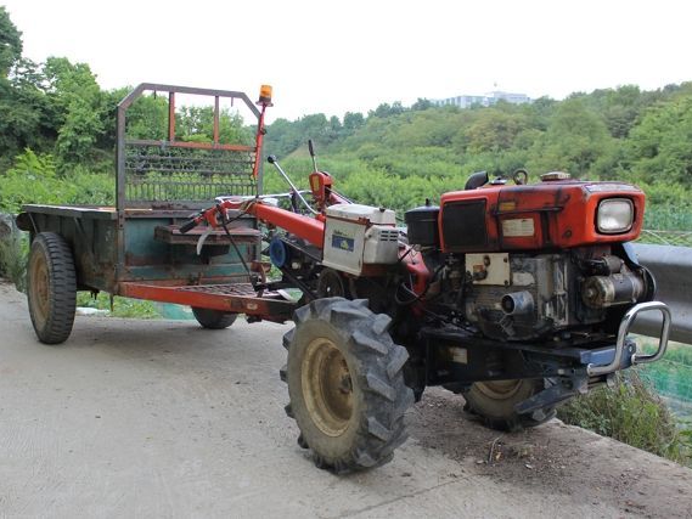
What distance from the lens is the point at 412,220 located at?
4.04 m

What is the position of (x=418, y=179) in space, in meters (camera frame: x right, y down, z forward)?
(4.55, -5.01, 46.48)

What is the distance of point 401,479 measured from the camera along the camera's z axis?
385 centimetres

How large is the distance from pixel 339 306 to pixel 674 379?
3.28 m

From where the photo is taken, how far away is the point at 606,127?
58.0m

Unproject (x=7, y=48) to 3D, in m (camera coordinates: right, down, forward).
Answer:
(-21.81, -13.66, 47.30)

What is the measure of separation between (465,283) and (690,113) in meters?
57.4

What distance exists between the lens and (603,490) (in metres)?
3.73

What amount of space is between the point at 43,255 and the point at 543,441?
16.2 ft

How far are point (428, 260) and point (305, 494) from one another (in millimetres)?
1426

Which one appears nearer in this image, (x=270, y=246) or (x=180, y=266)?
(x=270, y=246)

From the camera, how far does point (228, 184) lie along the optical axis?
724 cm

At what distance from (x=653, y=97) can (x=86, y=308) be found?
2640 inches

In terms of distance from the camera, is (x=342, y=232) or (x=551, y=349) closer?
(x=551, y=349)

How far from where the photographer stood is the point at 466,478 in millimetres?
3878

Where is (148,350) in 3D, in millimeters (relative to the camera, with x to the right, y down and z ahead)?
(-1789, 829, 6692)

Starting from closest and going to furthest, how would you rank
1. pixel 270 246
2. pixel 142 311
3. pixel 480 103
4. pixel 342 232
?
pixel 342 232 < pixel 270 246 < pixel 142 311 < pixel 480 103

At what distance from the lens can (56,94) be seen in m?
42.3

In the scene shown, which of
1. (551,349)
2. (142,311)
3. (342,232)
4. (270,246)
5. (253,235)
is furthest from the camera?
(142,311)

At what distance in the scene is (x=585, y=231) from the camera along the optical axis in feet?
10.6

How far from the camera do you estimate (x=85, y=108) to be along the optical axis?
1512 inches

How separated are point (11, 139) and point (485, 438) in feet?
139

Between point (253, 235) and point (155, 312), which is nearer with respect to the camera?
point (253, 235)
